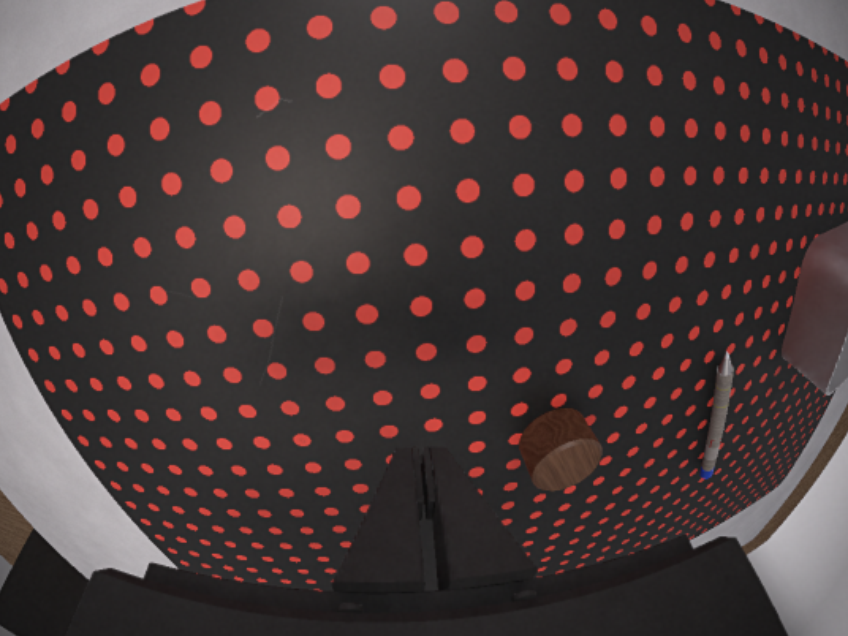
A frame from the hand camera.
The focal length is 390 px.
### Give the sideways, vertical and forward/back distances from the fingertips to the cylinder. Use cm. Return JSON. Count left and up and forward as positive.
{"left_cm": -5.9, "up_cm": -2.6, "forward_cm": 2.0}

### In gripper-forward terms, how far away is the pen from the tips in cm? Return JSON.
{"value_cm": 3.8}

### the point at (x=619, y=358) or the point at (x=314, y=13) closer to fingers
Return JSON.
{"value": "point at (x=619, y=358)"}

### Gripper needs to go left or right to reach the pen? Return JSON.
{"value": "right"}

